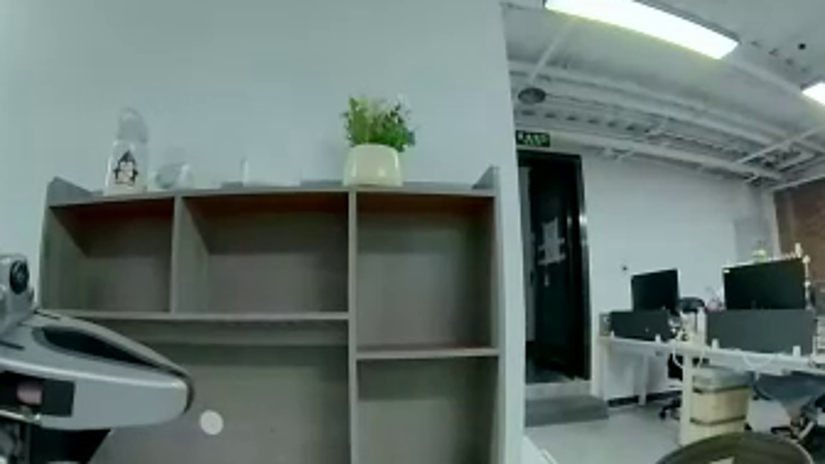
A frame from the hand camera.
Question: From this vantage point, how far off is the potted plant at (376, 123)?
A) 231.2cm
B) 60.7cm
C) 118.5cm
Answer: B

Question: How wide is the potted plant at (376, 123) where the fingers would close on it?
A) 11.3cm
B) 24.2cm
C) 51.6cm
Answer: A

